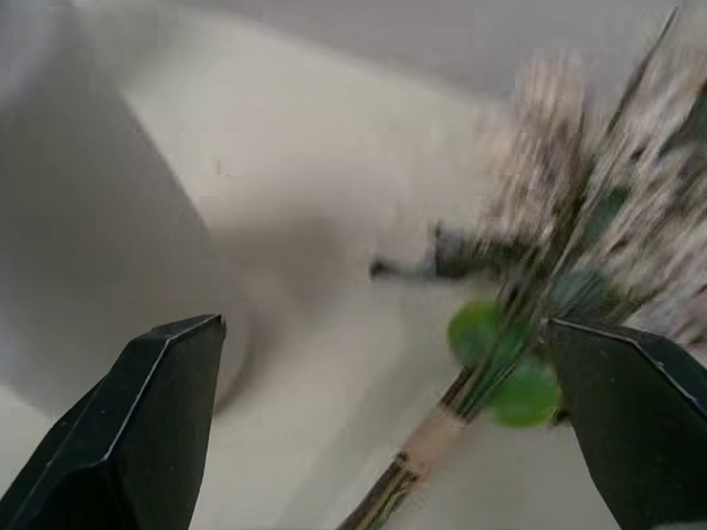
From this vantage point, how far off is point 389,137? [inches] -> It's 10.8 in away.
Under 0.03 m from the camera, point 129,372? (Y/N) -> N
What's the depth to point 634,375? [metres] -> Point 634,375 sits about 0.075 m away.
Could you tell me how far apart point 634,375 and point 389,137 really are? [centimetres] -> About 21.6 cm, straight-line.
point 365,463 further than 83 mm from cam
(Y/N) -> Y
